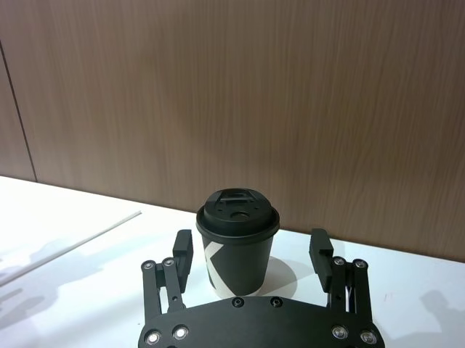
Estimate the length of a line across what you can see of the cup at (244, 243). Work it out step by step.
Real span ≈ 6.9 cm
Edges: (203, 243), (271, 243)
Apparent span = 271 - 203 = 68 px
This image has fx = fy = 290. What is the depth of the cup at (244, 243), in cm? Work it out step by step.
Depth = focal length · real span / apparent span = 290 · 6.9 / 68 = 29.4 cm
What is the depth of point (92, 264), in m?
0.38
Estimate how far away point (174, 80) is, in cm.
42.7
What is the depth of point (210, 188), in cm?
47.9
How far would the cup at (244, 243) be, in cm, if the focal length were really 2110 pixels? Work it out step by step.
Depth = focal length · real span / apparent span = 2110 · 6.9 / 68 = 214.1 cm
